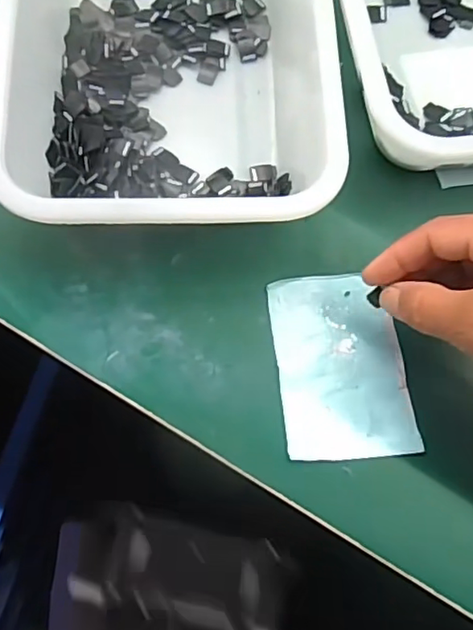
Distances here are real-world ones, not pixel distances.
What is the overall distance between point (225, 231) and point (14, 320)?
133mm

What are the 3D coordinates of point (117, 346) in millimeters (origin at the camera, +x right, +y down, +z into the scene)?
(-67, 17, 314)

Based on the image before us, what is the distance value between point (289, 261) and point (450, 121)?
0.143m

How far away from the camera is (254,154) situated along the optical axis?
349 mm

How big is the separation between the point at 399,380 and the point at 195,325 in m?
0.118

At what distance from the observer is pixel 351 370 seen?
0.317 metres

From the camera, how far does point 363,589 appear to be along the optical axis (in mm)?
458

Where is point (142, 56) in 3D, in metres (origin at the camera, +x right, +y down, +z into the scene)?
(-0.061, -0.170, 0.355)

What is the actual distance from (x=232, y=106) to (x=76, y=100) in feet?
0.328

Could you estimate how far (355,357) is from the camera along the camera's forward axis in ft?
1.048

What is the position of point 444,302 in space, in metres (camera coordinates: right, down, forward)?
(0.092, -0.006, 0.253)

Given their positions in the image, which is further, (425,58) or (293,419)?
(425,58)

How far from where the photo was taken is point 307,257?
0.334m

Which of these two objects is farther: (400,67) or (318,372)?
(400,67)

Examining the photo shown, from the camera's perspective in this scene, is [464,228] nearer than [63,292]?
Yes

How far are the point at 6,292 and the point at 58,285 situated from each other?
30 millimetres

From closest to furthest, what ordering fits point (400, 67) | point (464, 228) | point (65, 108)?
point (464, 228), point (65, 108), point (400, 67)

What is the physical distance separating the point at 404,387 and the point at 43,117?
0.261 m

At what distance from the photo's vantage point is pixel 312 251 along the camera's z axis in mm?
335

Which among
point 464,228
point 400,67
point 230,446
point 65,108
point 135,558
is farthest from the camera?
point 400,67

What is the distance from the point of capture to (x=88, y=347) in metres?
0.313

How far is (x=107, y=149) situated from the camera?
326 mm

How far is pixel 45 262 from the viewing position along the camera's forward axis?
0.318 meters
